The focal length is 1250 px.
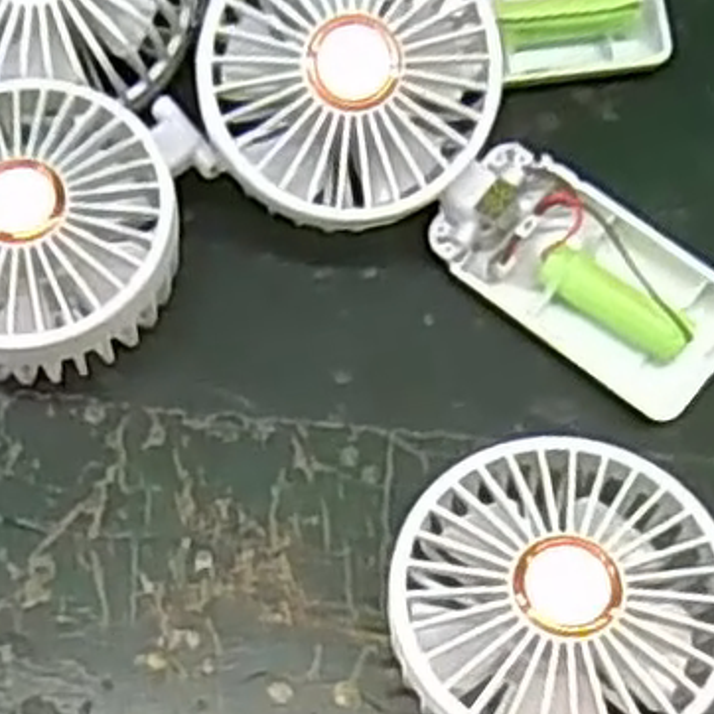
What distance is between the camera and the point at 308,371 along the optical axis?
393 mm

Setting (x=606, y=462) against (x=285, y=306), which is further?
(x=285, y=306)

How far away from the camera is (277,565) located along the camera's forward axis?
1.200ft

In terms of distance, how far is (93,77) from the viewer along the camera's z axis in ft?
1.30

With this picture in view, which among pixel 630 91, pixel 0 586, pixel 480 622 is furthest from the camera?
pixel 630 91

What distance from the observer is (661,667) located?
313 mm

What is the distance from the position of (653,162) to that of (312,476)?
15.6cm

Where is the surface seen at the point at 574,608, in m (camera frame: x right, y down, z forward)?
(0.055, 0.064, 0.318)

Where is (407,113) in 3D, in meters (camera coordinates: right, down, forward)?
(0.014, -0.070, 0.380)

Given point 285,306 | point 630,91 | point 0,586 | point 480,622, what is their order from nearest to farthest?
point 480,622, point 0,586, point 285,306, point 630,91

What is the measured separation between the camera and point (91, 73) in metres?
0.40

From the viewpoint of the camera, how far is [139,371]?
38.9 centimetres

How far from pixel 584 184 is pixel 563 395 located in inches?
2.55

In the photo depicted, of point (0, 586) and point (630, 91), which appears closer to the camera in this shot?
point (0, 586)

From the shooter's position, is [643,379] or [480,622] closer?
[480,622]

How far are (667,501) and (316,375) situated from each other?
0.11 meters

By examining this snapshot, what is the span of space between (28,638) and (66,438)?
0.06 metres

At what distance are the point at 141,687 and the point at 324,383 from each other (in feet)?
0.36

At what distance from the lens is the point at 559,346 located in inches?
15.55

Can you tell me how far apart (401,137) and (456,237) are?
38 millimetres

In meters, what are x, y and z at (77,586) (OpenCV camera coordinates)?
(-0.083, 0.068, 0.361)

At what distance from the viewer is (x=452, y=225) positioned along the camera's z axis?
1.310 feet

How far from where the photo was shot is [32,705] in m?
0.34
